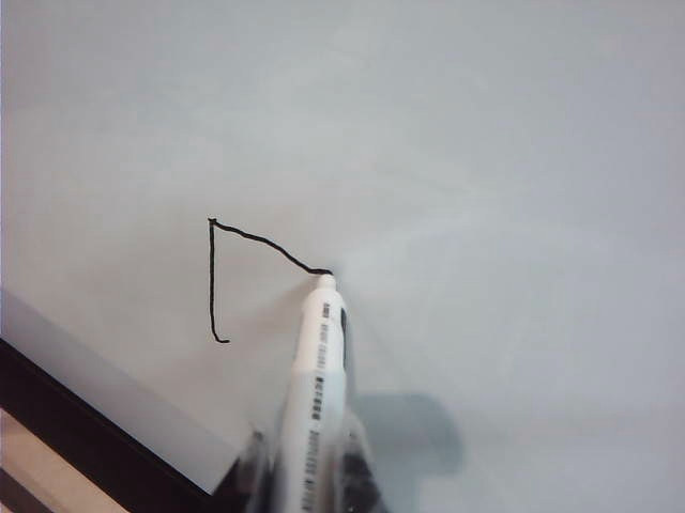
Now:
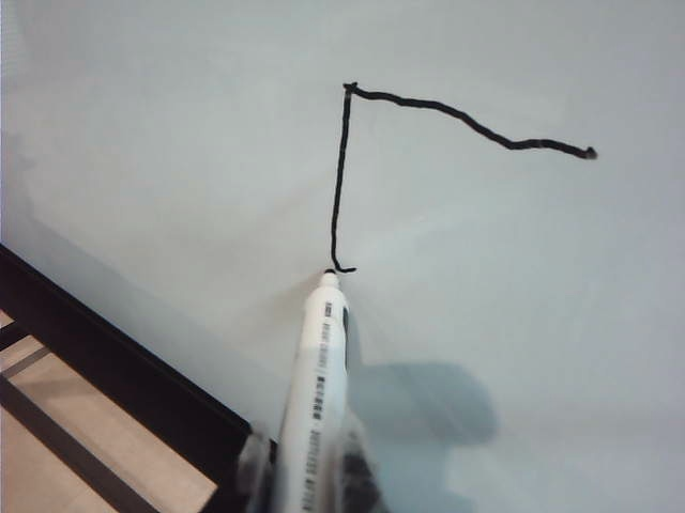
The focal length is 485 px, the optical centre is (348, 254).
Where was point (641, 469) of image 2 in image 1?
[416, 487]
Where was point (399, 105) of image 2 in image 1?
[243, 237]
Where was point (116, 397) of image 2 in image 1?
[46, 437]
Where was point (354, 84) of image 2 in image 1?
[215, 220]
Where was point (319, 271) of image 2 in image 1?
[205, 340]
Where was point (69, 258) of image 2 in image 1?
[8, 312]
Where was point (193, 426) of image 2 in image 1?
[113, 463]
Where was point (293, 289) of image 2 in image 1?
[188, 352]
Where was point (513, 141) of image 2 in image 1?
[309, 269]
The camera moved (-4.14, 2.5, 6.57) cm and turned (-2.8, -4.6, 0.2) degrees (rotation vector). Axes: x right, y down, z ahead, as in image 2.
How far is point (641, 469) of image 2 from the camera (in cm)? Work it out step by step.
In image 1: (416, 487)
Lens distortion: small
With the camera's turn undone = (416, 487) rotated by (2.8, 4.6, -0.2) degrees = (455, 461)
Shift in x = 455 − 641 = -186 px
Pixels from centre = 455 − 348 = 107 px
Depth = (focal length × move right − pixels from centre × move ahead) / shift = (485 × (-4.14) − 107 × 6.57) / (-186) = (-2007.9 − 702.99) / (-186) = -2710.89 / (-186) = 14.6 cm
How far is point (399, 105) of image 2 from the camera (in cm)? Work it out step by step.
In image 1: (243, 237)
Lens distortion: small
With the camera's turn undone = (243, 237) rotated by (2.8, 4.6, -0.2) degrees = (283, 214)
Shift in x = 283 − 399 = -116 px
Pixels from centre = 283 − 348 = -65 px
Depth = (focal length × move right − pixels from centre × move ahead) / shift = (485 × (-4.14) − (-65) × 6.57) / (-116) = (-2007.9 − (-427.05)) / (-116) = -1580.85 / (-116) = 13.6 cm
